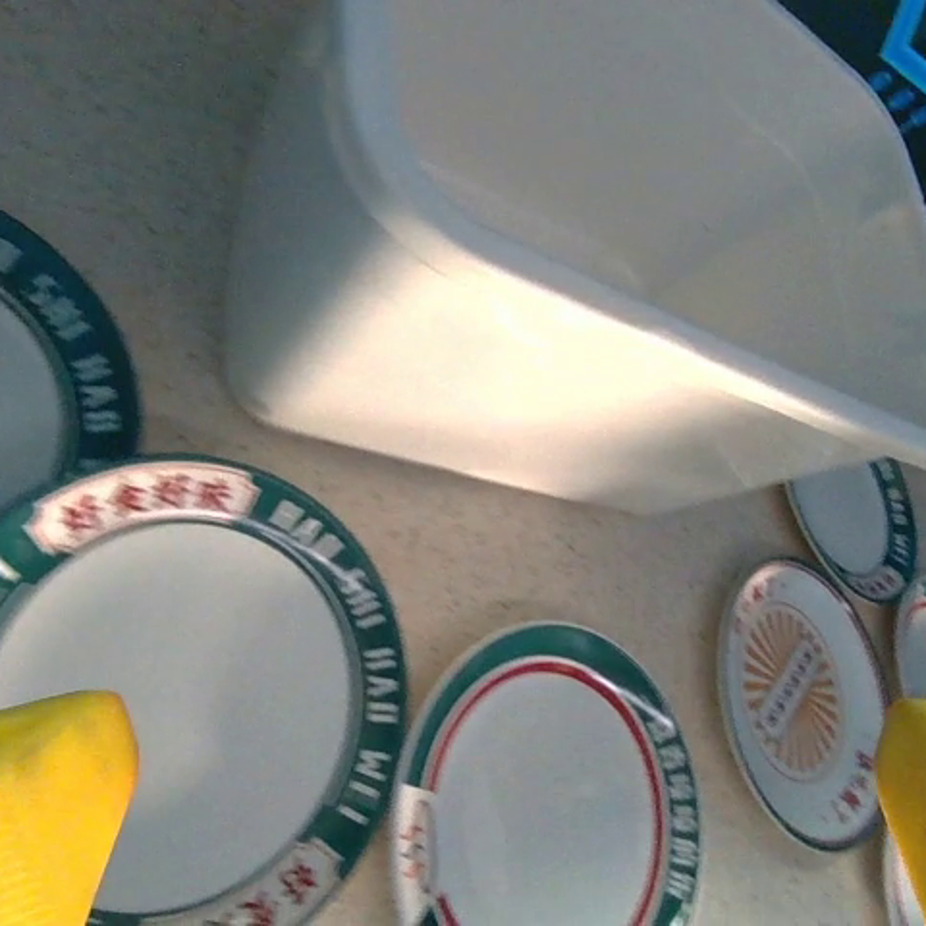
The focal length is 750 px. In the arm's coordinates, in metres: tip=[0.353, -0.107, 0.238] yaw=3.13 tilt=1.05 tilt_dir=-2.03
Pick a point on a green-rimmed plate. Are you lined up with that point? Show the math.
Green-rimmed plate: at (145, 707)
Spot straight below the gripper: (116, 774)
Offset right in the picture ≈ 0.006 m
Offset up in the picture ≈ 0.023 m
Picture right, in the arm's axes = (cos(yaw), sin(yaw)) = (cos(3.13), sin(3.13)) = (-1.000, 0.012)
Picture up, in the arm's axes = (-sin(yaw), cos(yaw)) = (-0.012, -1.000)
Move = offset right × picture right + offset up × picture up = 0.006 × (-1.000, 0.012) + 0.023 × (-0.012, -1.000) = (-0.006, -0.023) m
Target = tip + move = (0.353, -0.107) + (-0.006, -0.023) = (0.347, -0.130) m
Distance to move = √((-0.006)² + (-0.023)²) = 0.024 m
Lined up (within 0.02 m)? 0.024 ≥ 0.02, so no
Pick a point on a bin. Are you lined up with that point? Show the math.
Bin: at (608, 251)
Spot straight below the gripper: (116, 774)
Offset right in the picture ≈ 0.235 m
Offset up in the picture ≈ 0.327 m
Picture right, in the arm's axes = (cos(yaw), sin(yaw)) = (cos(3.13), sin(3.13)) = (-1.000, 0.012)
Picture up, in the arm's axes = (-sin(yaw), cos(yaw)) = (-0.012, -1.000)
Move = offset right × picture right + offset up × picture up = 0.235 × (-1.000, 0.012) + 0.327 × (-0.012, -1.000) = (-0.239, -0.324) m
Target = tip + move = (0.353, -0.107) + (-0.239, -0.324) = (0.114, -0.431) m
Distance to move = √((-0.239)² + (-0.324)²) = 0.403 m
Lined up (within 0.02 m)? 0.403 ≥ 0.02, so no
